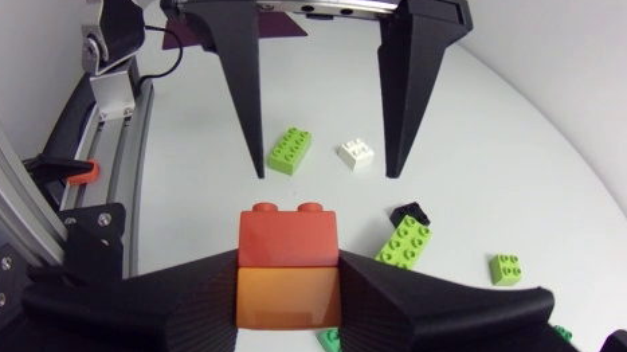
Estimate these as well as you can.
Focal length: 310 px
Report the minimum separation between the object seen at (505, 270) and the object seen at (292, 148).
roughly 250 millimetres
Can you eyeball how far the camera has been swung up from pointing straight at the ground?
roughly 44 degrees
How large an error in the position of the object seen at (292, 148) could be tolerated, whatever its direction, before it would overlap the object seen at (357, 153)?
roughly 36 millimetres
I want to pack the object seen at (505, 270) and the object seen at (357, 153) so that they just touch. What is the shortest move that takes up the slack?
roughly 190 millimetres
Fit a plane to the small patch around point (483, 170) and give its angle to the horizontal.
roughly 0 degrees
